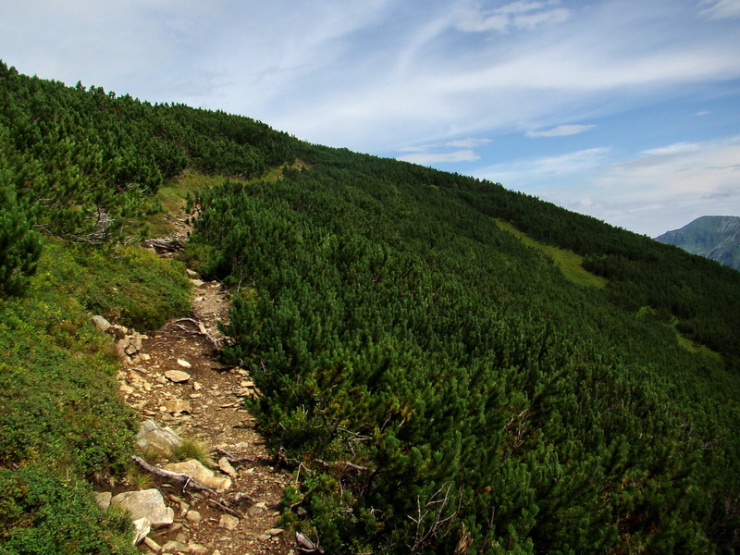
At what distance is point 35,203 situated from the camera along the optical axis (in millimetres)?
6536

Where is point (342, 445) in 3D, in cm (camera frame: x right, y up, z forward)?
(-33, -203, 492)

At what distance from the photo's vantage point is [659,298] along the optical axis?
3583cm

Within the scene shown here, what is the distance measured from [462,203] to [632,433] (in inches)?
1404

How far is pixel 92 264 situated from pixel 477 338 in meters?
9.61

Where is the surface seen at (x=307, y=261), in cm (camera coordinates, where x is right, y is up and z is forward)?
(-165, 43, 1081)

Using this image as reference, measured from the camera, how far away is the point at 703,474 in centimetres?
895

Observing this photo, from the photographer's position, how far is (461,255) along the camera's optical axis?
24814 millimetres

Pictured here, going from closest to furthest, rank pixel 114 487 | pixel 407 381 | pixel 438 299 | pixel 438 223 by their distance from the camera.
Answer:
pixel 114 487 → pixel 407 381 → pixel 438 299 → pixel 438 223

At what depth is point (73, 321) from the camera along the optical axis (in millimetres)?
5204

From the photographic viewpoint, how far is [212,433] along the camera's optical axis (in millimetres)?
5058

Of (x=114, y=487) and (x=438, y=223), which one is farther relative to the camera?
(x=438, y=223)

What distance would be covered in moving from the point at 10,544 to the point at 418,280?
41.4ft

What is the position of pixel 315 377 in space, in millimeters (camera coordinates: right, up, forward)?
(-757, -1410, 5723)

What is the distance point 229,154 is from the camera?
1892 cm

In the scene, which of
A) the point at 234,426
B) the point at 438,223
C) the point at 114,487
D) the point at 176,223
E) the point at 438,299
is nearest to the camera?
the point at 114,487

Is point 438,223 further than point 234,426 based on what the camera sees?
Yes

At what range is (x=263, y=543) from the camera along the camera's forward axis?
3699mm

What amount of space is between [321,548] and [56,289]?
495 centimetres

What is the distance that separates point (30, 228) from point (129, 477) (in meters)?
4.07

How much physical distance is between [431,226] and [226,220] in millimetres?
19086

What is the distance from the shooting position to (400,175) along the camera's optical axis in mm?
41950

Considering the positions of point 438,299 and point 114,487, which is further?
point 438,299
